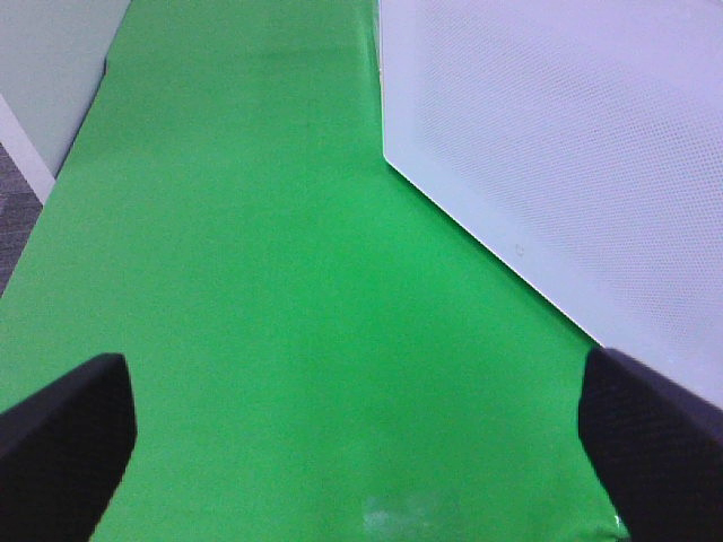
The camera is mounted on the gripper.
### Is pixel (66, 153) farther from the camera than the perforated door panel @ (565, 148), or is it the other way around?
pixel (66, 153)

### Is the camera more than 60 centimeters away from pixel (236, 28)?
Yes

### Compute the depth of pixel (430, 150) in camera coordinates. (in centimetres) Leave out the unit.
48.4

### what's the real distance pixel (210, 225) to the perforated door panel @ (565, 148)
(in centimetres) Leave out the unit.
32.2

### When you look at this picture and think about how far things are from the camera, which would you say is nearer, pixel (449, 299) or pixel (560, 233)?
pixel (560, 233)

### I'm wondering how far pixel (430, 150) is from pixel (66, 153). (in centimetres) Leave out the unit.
41.4

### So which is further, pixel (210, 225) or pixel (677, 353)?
pixel (210, 225)

